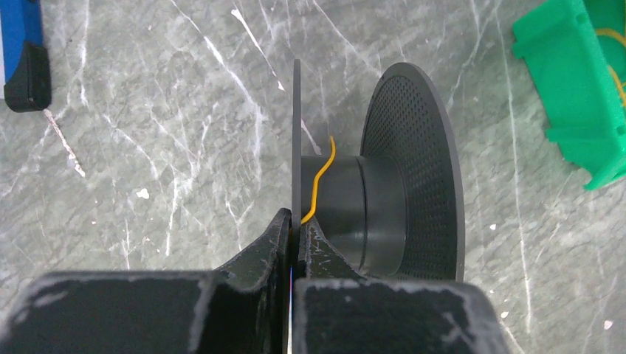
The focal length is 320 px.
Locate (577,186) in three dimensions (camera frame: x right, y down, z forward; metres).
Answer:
(0.270, 0.008, 0.321)

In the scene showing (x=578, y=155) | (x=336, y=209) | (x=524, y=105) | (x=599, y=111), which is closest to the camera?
(x=336, y=209)

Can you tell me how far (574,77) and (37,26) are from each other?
494mm

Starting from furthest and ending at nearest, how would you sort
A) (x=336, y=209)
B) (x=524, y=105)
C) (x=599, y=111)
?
(x=524, y=105) → (x=599, y=111) → (x=336, y=209)

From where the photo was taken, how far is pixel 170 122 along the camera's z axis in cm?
32.5

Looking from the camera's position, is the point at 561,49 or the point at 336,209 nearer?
the point at 336,209

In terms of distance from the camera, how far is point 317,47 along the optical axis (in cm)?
31.6

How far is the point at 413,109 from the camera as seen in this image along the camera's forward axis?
0.166 metres

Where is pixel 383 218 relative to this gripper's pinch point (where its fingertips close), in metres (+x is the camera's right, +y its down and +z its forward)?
(0.046, 0.005, 0.027)

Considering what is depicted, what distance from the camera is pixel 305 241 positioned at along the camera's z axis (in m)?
0.102

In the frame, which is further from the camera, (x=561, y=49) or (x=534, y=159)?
(x=534, y=159)

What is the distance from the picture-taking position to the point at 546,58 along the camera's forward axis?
27.9 cm

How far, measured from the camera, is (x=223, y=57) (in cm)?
31.9

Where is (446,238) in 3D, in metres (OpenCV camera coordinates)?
(0.057, 0.025, 0.135)

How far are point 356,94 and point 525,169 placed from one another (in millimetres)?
188

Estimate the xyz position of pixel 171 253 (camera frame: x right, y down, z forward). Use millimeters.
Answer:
(-149, 79, 336)

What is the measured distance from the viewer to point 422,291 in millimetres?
33

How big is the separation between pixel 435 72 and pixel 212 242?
11.23 inches

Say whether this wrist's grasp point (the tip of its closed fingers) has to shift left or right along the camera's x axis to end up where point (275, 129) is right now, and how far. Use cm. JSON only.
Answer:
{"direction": "left", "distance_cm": 3.1}

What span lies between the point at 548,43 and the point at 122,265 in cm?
46.2

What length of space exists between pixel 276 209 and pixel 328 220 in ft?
0.536

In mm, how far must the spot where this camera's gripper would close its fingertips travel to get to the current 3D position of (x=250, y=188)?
189

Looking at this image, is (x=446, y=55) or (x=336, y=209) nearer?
(x=336, y=209)

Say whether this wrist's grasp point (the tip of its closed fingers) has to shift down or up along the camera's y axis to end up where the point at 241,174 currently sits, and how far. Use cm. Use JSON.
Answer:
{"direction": "up", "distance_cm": 2.2}

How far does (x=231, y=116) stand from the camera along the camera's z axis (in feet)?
1.061

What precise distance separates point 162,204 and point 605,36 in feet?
1.545

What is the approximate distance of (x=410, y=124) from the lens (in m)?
0.168
